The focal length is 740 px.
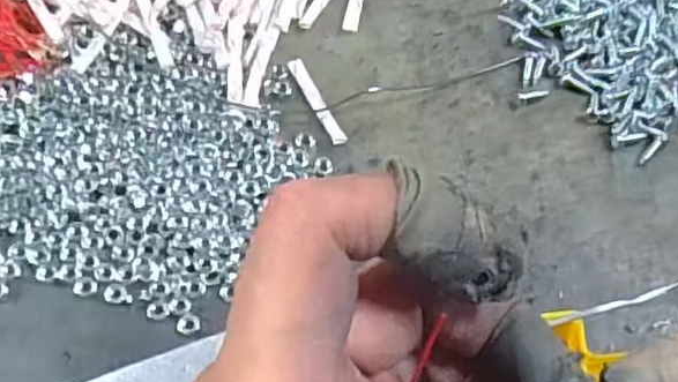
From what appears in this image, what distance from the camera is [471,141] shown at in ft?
0.907

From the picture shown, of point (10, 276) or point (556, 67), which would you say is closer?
point (10, 276)

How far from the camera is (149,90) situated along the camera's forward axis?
27.1cm

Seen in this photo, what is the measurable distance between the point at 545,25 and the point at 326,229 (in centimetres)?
19.9

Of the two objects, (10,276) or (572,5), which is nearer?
(10,276)

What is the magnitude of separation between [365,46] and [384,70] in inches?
0.50

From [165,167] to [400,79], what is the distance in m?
0.095

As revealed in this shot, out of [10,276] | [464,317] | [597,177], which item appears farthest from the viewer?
[597,177]

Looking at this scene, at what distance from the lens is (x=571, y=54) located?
0.953ft

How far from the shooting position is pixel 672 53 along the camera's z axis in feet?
0.951

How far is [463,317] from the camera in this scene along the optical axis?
0.155 meters

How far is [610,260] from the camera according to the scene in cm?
25.9

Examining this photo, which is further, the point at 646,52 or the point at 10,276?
the point at 646,52

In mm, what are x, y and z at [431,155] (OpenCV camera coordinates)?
(34, -13, 273)

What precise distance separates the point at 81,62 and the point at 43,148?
0.118ft

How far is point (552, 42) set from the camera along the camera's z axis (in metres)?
0.292

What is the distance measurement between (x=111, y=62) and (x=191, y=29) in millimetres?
32

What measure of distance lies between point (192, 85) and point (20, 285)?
9.2 centimetres

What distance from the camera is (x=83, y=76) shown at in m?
0.270

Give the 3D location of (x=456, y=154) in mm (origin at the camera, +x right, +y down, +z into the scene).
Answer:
(44, -14, 274)

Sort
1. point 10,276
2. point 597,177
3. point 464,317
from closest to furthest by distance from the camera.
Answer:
1. point 464,317
2. point 10,276
3. point 597,177

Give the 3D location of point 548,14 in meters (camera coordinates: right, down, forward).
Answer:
(0.083, -0.070, 0.295)

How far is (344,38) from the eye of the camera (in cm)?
29.0
